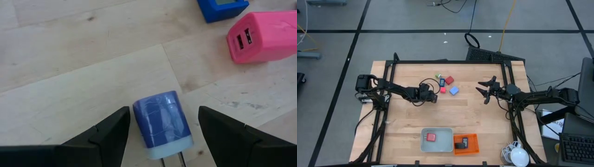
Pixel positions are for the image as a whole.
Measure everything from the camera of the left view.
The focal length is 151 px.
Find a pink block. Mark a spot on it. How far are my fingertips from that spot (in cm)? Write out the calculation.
Where the fingertips would meet: pixel (163, 111), depth ≈ 11.0 cm
Pink block: pixel (259, 30), depth ≈ 10.6 cm
Ahead = object depth - fingertip depth = 10.6 - 11.0 = -0.4 cm
Right of the fingertips ≈ 6.8 cm
Down from the fingertips ≈ -5.8 cm
Distance = √(ahead² + right² + down²) = √((-0.4)² + 6.8² + (-5.8)²) = 8.9 cm
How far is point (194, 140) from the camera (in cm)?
11.5
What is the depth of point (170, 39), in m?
0.131
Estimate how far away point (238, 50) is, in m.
0.125
